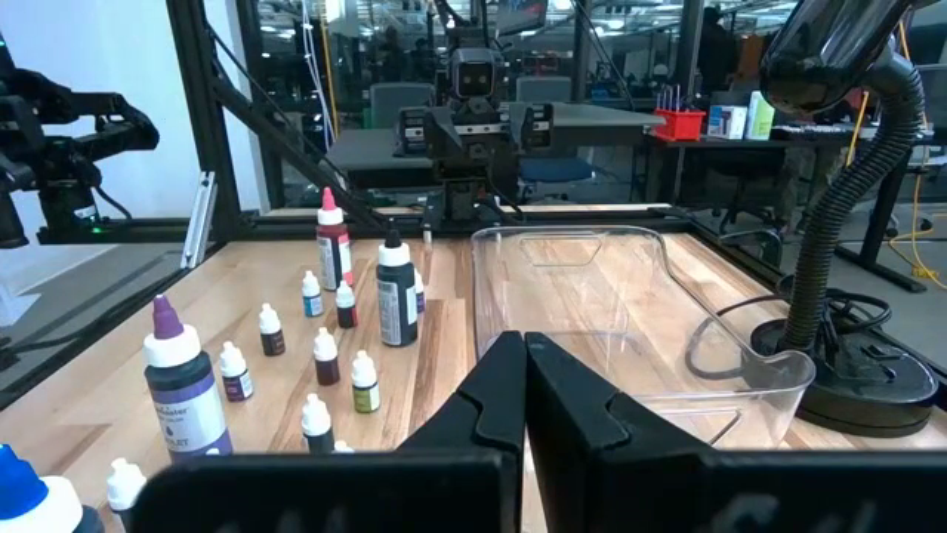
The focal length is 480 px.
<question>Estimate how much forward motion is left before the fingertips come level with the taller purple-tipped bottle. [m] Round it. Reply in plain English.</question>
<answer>The axial distance from the jaws to the taller purple-tipped bottle is 0.15 m.</answer>
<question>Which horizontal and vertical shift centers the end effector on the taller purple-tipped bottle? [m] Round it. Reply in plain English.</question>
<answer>Relative to where the gripper currently aims, the taller purple-tipped bottle lies 0.19 m left and 0.10 m down.</answer>
